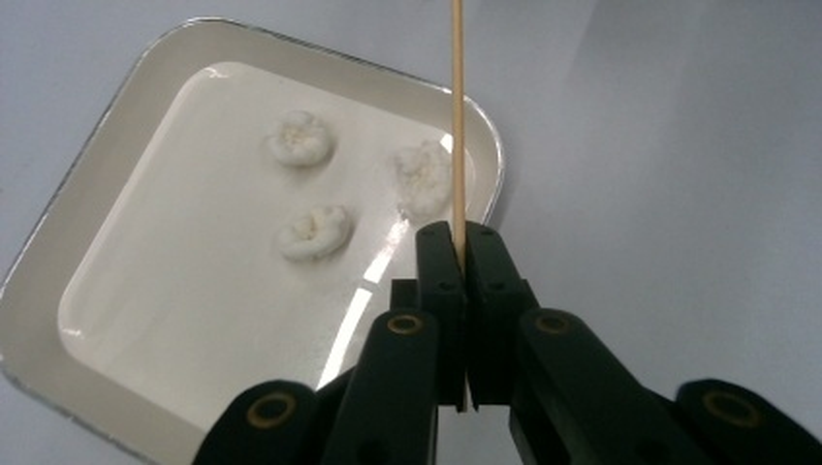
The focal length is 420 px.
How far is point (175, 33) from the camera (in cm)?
16.4
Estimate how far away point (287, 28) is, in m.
0.182
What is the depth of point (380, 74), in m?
0.151
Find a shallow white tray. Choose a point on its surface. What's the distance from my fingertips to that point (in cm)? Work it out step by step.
Where the fingertips would meet: pixel (449, 256), depth: about 11.2 cm
Shallow white tray: pixel (161, 312), depth: about 15.6 cm
Ahead = object depth - fingertip depth = 15.6 - 11.2 = 4.4 cm
Right of the fingertips: about -10.3 cm
Down from the fingertips: about 2.4 cm
Straight-line distance = sqrt(ahead^2 + right^2 + down^2) = sqrt(4.4^2 + (-10.3)^2 + 2.4^2) = 11.5 cm
